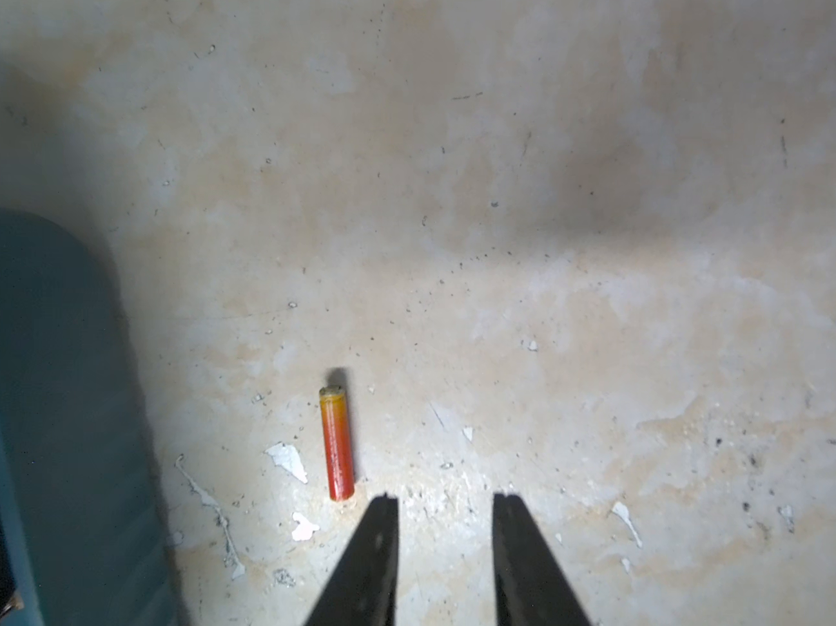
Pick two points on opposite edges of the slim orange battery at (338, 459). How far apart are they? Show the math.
Physical size ≈ 4.4 cm
Edge pixels: (331, 386), (343, 500)
Apparent size = √((343 - 331)² + (500 - 386)²) = 115 px
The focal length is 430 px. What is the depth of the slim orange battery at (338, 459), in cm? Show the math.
Depth = focal length × physical size / apparent size = 430 × 4.4 / 115 = 16.5 cm
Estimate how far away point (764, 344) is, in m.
0.173
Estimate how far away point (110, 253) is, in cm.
18.3
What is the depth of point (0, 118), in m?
0.181
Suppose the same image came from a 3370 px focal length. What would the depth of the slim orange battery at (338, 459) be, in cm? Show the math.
Depth = focal length × physical size / apparent size = 3370 × 4.4 / 115 = 128.9 cm
